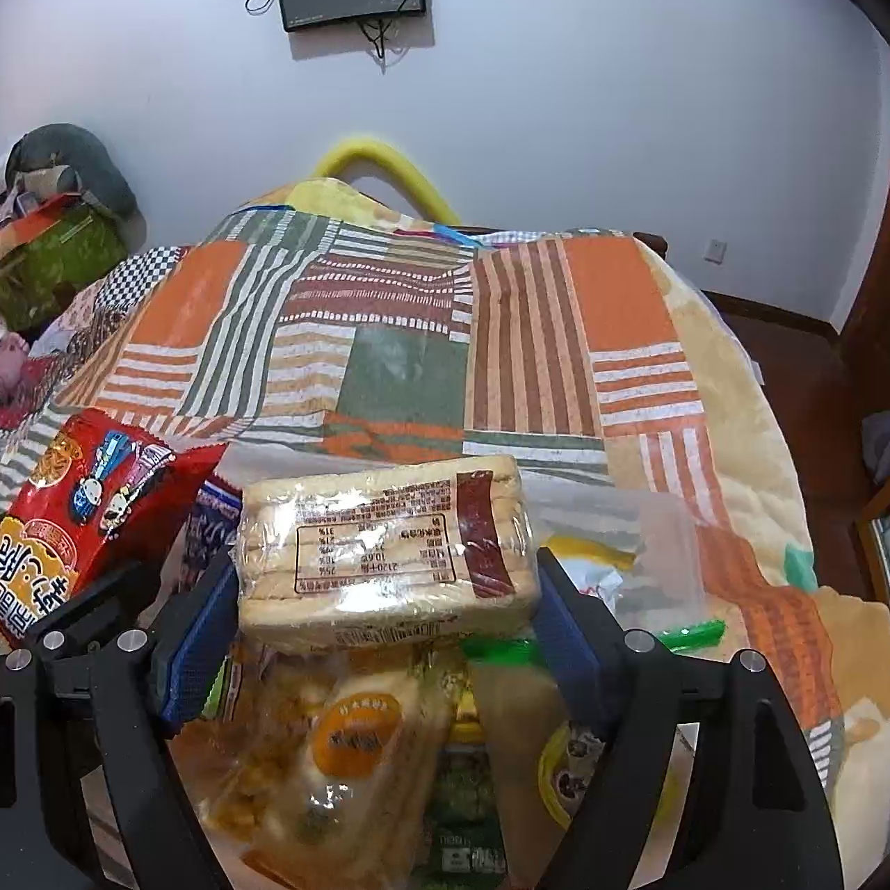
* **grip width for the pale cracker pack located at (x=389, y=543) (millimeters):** 41
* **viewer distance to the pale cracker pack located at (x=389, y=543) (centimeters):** 9.4
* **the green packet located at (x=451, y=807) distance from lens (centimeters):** 9.5
